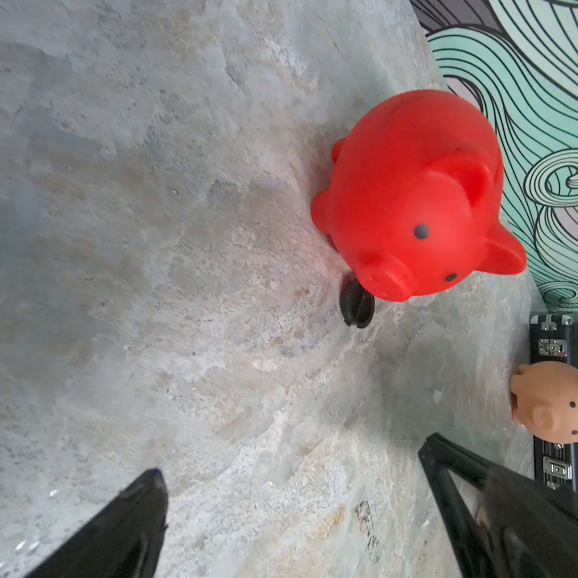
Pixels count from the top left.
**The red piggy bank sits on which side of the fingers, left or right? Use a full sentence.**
Relative to the end effector, the red piggy bank falls on the right.

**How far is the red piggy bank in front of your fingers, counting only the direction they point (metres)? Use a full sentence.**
Along the tool axis, the red piggy bank sits beyond the tool tip by 0.100 m.

